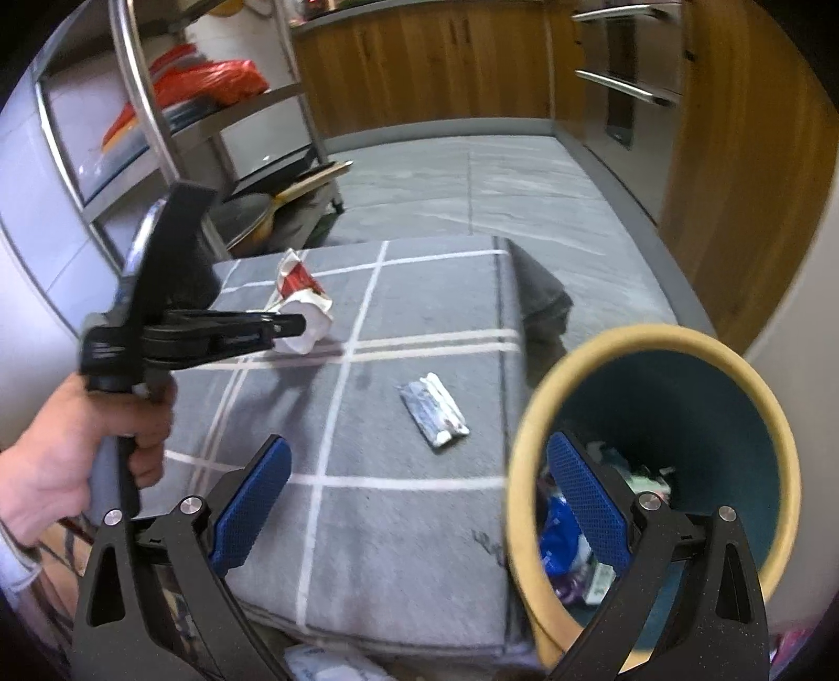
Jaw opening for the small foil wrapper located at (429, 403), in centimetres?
3.2 centimetres
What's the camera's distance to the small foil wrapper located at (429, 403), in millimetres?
227 millimetres
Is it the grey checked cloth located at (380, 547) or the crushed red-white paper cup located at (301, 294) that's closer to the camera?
the grey checked cloth
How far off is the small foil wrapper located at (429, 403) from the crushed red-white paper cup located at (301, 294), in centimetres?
13.9 centimetres
